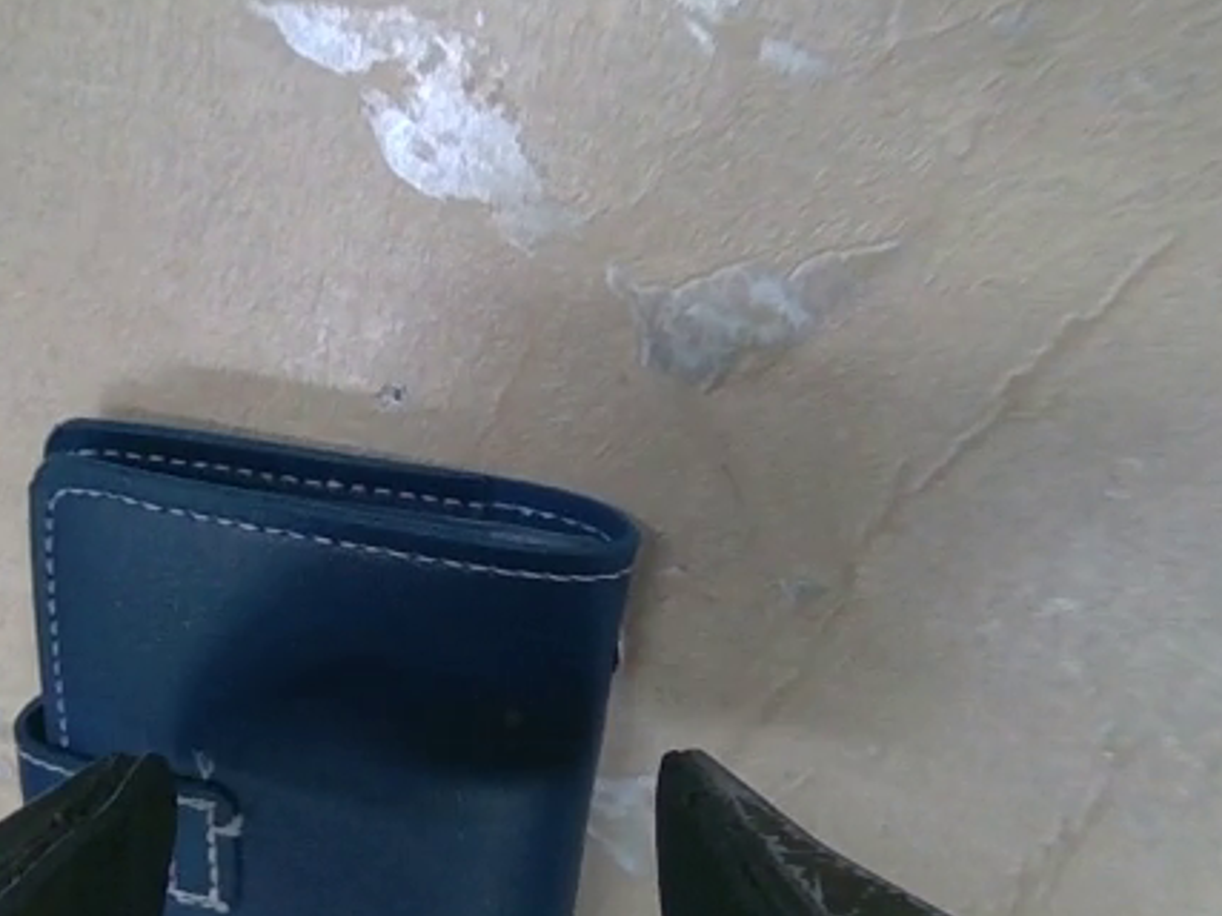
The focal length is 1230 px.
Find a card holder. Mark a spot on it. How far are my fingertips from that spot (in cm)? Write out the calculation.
Where the fingertips would meet: at (409, 781), depth ≈ 14.8 cm
Card holder: at (333, 619), depth ≈ 14.5 cm
Ahead = object depth - fingertip depth = 14.5 - 14.8 = -0.3 cm
Right of the fingertips ≈ -0.9 cm
Down from the fingertips ≈ -1.9 cm
Distance = √(ahead² + right² + down²) = √((-0.3)² + (-0.9)² + (-1.9)²) = 2.1 cm
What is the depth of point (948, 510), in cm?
13.9
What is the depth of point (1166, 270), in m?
0.123
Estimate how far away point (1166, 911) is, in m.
0.153
